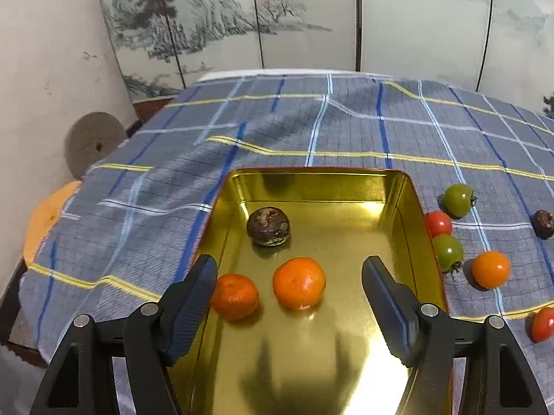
Q1. How wide is the dark brown fruit at (x=267, y=226) where the fingers would close on it?
A. 17 cm
B. 4 cm
C. 8 cm
D. 2 cm
A1. B

Q2. Which of the two, the green tomato at (x=447, y=248) or the blue plaid cloth, is further from the camera?
A. the green tomato
B. the blue plaid cloth
A2. B

Q3. The gold tin tray at (x=279, y=376) and the blue plaid cloth at (x=124, y=239): distance?
A. 13 cm
B. 22 cm
A3. B

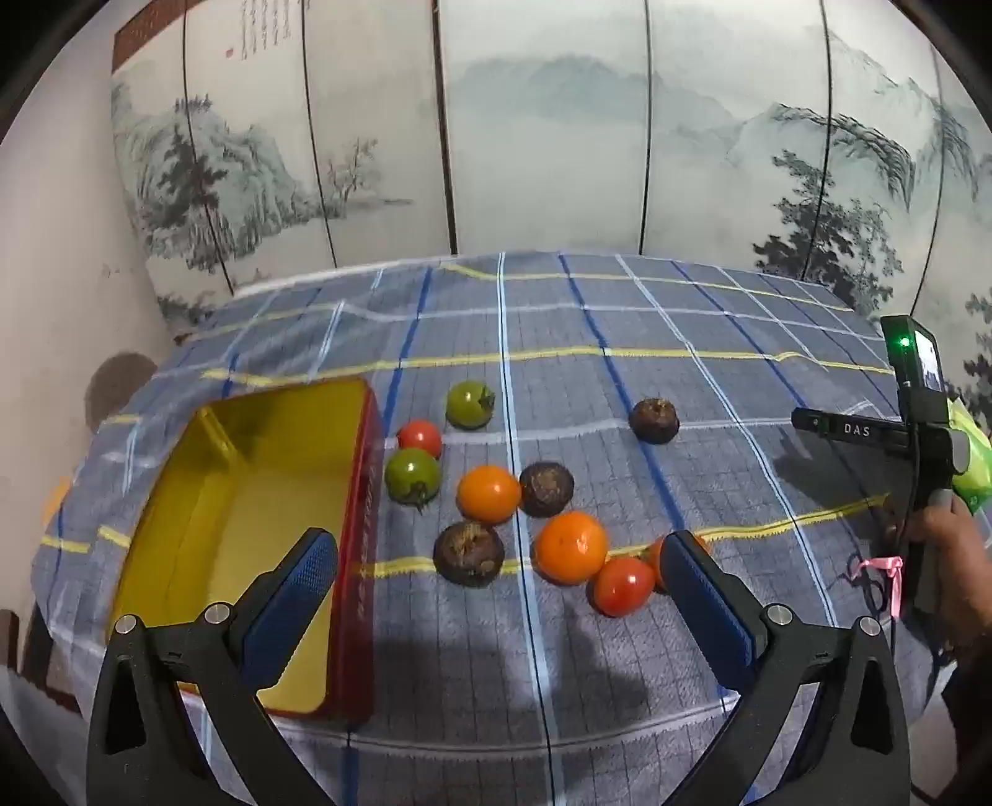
Q4. How wide is the green tomato at (x=470, y=398) where the fingers would close on it?
A. 4 cm
B. 2 cm
A4. A

Q5. Which of the two, the green tomato at (x=470, y=398) or the dark brown round fruit at (x=545, y=482), is further from the camera?
A. the green tomato
B. the dark brown round fruit
A5. A

Q6. The orange fruit at (x=570, y=547) and the dark brown round fruit at (x=545, y=482): distance?
A. 3 cm
B. 5 cm
C. 7 cm
A6. B

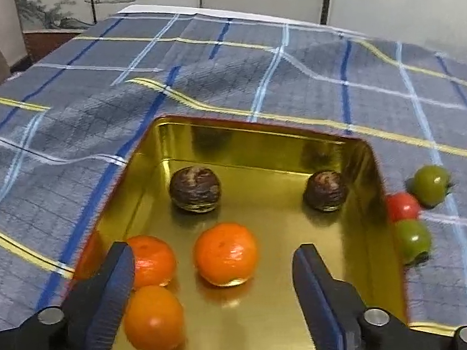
Q7. How wide is the orange at (x=224, y=251) where the fingers would close on it?
A. 7 cm
B. 13 cm
C. 4 cm
D. 2 cm
A7. C

